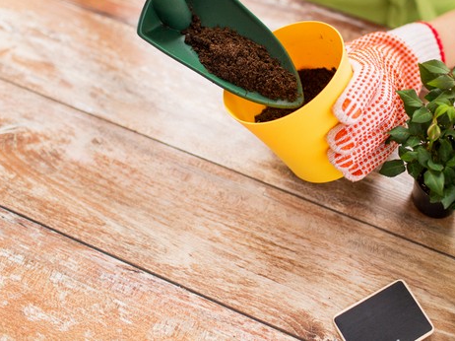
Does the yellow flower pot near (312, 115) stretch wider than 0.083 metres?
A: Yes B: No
A
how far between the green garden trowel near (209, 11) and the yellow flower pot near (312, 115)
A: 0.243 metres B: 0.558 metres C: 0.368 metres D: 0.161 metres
D
